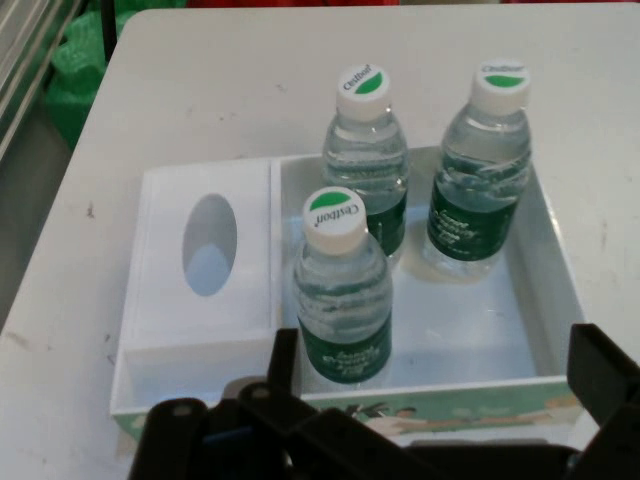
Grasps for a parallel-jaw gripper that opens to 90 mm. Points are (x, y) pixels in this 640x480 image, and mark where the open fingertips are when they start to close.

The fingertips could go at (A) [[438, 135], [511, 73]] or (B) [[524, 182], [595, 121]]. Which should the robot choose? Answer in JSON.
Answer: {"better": "A", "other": "misses"}

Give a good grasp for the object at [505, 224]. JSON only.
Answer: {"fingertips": [[439, 89], [538, 152]]}

